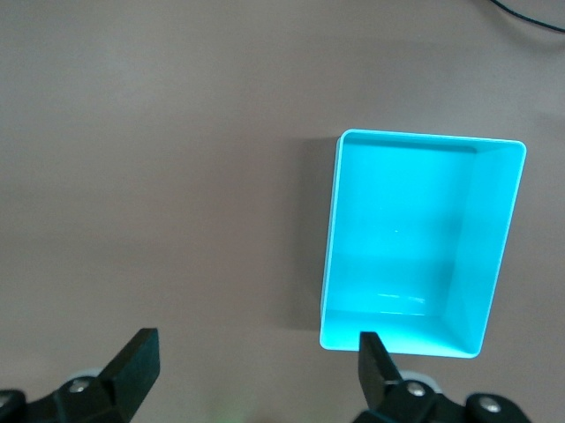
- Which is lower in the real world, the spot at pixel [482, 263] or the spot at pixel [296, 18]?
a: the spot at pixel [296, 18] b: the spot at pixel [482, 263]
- a
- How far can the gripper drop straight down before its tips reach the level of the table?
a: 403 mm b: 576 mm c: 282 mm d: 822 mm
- a
